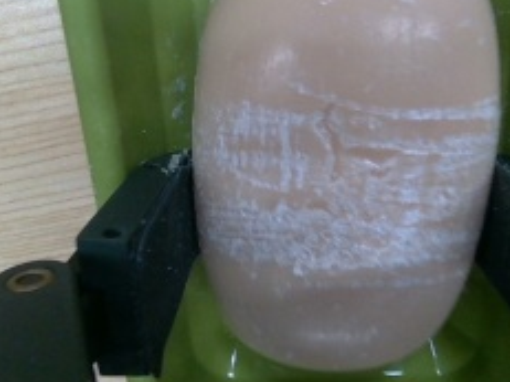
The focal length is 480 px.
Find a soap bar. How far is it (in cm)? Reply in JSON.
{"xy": [347, 113], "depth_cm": 7.1}
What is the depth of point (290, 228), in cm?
7.7
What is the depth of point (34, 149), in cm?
12.5
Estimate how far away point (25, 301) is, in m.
0.062
